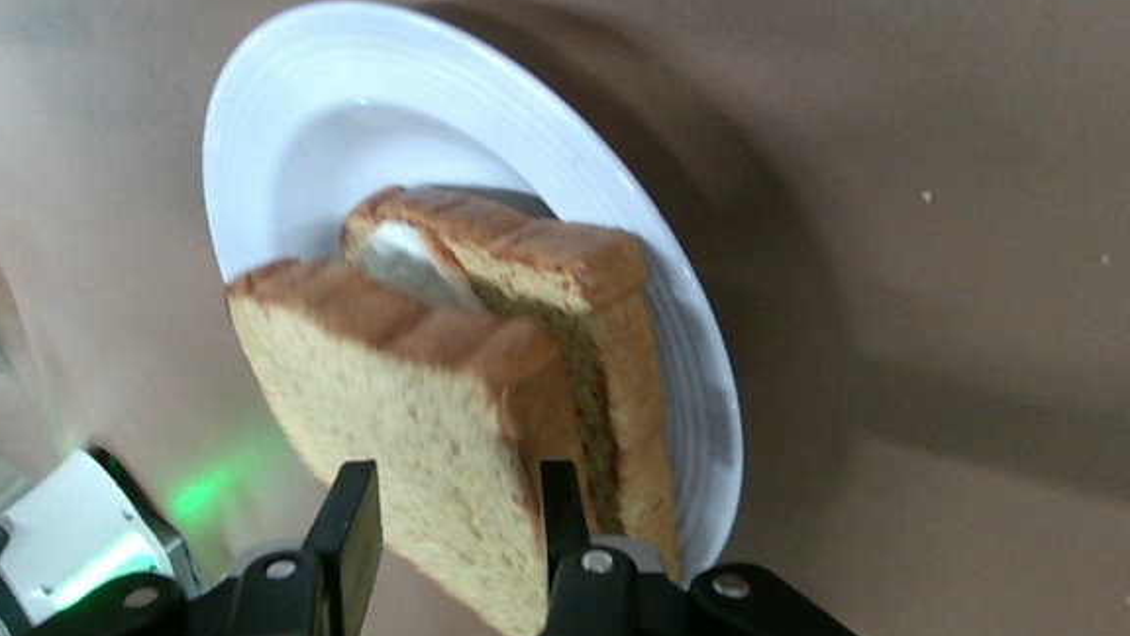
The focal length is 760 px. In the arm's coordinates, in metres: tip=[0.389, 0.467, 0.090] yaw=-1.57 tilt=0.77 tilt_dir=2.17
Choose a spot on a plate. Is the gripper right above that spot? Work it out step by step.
Plate: pixel (308, 122)
Spot straight below the gripper: (490, 467)
Error right in the image: about -0.110 m
Error up in the image: about 0.041 m
Image right, in the arm's axes = (cos(yaw), sin(yaw)) = (cos(-1.57), sin(-1.57)) = (0.001, -1.000)
Image up, in the arm's axes = (-sin(yaw), cos(yaw)) = (1.000, 0.001)
Move = error right * image right + error up * image up = -0.110 * (0.001, -1.000) + 0.041 * (1.000, 0.001) = (0.041, 0.110) m
New position = tip + move = (0.389, 0.467) + (0.041, 0.110) = (0.430, 0.577) m
Distance to move = sqrt(0.041^2 + 0.110^2) = 0.117 m
Lined up (within 0.02 m)? 0.117 >= 0.02, so no
